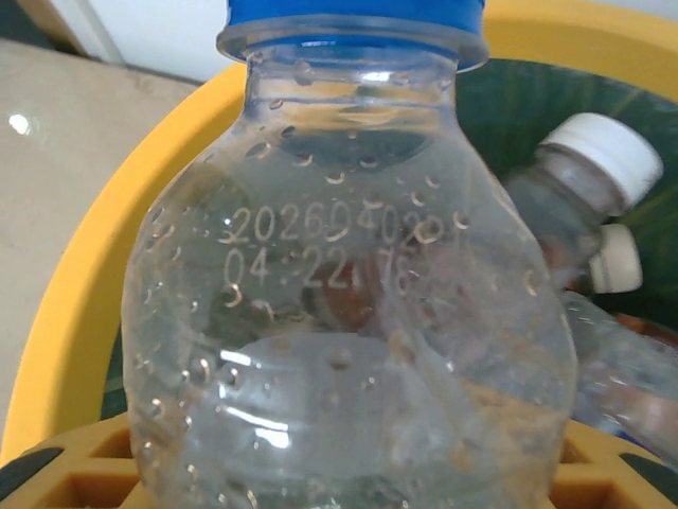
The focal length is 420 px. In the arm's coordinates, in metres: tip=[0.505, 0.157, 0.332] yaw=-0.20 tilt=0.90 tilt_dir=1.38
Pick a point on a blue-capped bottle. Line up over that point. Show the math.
Blue-capped bottle: pixel (346, 338)
Spot straight below the gripper: (339, 402)
Error right in the picture: about 0.002 m
Error up in the picture: about 0.005 m
Picture right, in the arm's axes = (cos(yaw), sin(yaw)) = (cos(-0.20), sin(-0.20)) = (0.980, -0.199)
Picture up, in the arm's axes = (-sin(yaw), cos(yaw)) = (0.199, 0.980)
Move = error right * picture right + error up * picture up = 0.002 * (0.980, -0.199) + 0.005 * (0.199, 0.980) = (0.003, 0.005) m
Goal = tip + move = (0.505, 0.157) + (0.003, 0.005) = (0.508, 0.162) m
Distance to move = sqrt(0.003^2 + 0.005^2) = 0.006 m
Lined up before the move (within 0.02 m)? 0.006 < 0.02, so yes
